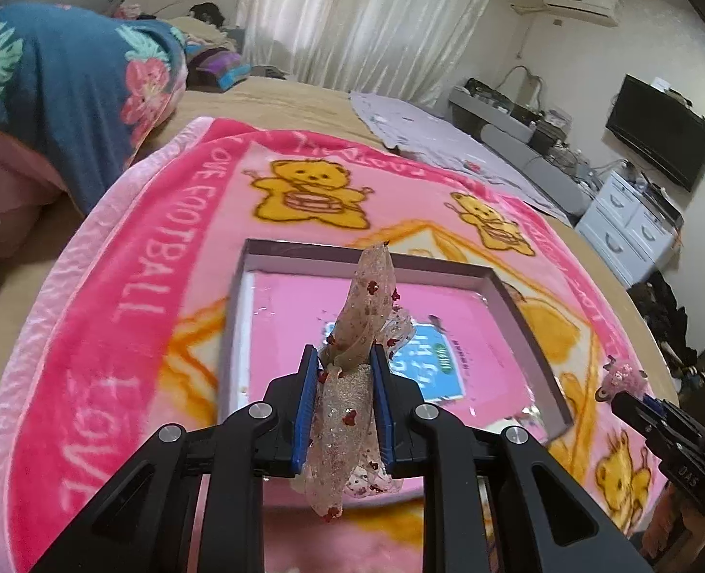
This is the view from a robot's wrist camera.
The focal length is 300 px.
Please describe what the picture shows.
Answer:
The picture shows a black gripper with blue-lined fingers holding a crumpled, translucent, red-speckled piece of material above a shallow pink-bottomed box on a pink blanket printed with yellow bears, with a cluttered room behind.
In terms of depth, which comes first from the camera: pixel (172, 190) or the pink bear-print blanket @ (149, 276)?
Answer:
The pink bear-print blanket @ (149, 276) sits closer.
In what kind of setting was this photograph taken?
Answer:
The photograph was taken indoors, in a lived-in domestic room with curtains and household furnishings.
Quick one: depth of pixel (147, 169)?
Answer:
About 317 millimetres from the camera.
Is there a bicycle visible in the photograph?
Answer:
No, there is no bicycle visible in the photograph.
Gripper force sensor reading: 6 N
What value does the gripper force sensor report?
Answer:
The gripper force sensor reports a value of 6 N.
